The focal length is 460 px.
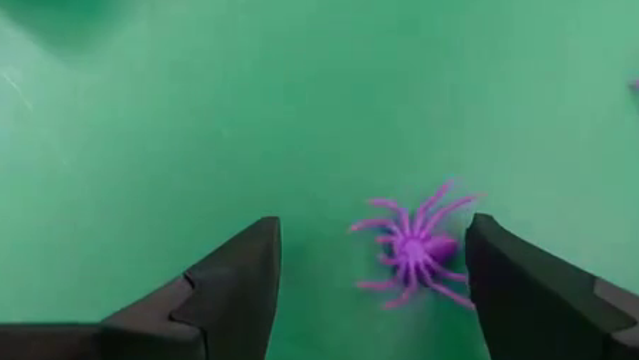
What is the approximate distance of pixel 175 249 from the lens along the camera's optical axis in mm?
119

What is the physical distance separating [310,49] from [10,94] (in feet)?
0.285

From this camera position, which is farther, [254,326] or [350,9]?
[350,9]

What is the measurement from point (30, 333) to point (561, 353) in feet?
0.225

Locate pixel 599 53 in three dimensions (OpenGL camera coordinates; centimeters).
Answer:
(8.2, 3.7, -13.2)

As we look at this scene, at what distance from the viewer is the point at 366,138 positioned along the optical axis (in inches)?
4.95

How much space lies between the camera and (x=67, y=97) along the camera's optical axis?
5.18 inches

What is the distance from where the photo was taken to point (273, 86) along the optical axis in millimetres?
131

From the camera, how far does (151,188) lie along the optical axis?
0.124 m

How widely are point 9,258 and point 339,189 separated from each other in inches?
3.38

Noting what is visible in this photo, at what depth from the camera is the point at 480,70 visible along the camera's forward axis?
0.131m

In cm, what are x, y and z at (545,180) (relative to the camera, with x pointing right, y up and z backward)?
(6.0, 0.0, -12.2)

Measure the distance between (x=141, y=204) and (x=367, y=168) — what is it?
2.36 inches

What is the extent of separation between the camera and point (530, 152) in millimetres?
124

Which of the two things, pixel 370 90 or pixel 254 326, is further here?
pixel 370 90

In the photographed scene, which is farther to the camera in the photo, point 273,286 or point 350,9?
point 350,9

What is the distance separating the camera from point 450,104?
12.8 centimetres

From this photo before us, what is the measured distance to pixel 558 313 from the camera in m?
0.070

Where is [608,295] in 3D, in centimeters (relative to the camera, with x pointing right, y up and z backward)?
(4.3, -1.7, -6.9)

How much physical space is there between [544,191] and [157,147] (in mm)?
104

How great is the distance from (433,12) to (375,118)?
39mm
